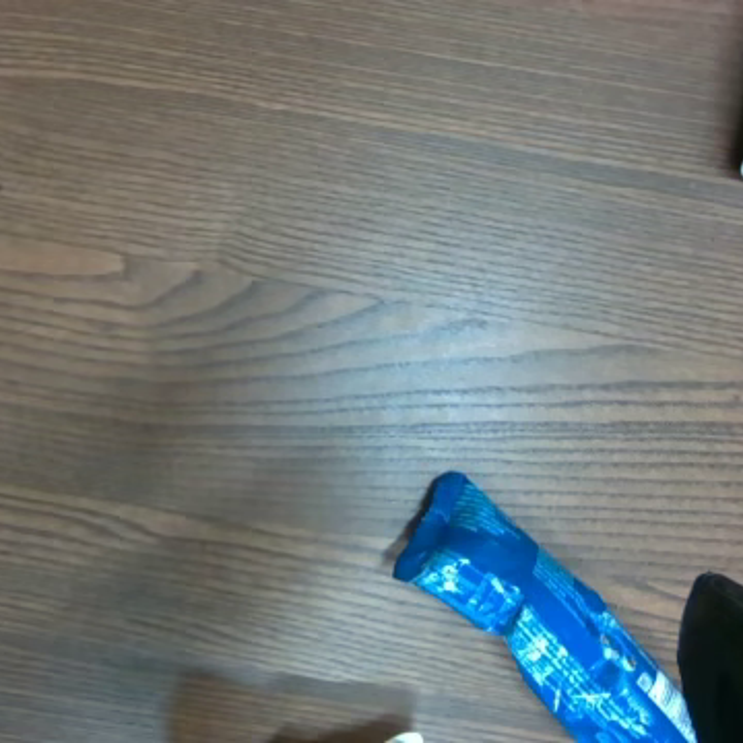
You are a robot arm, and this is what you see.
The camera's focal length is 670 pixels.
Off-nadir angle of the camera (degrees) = 8
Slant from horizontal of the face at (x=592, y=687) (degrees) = 11
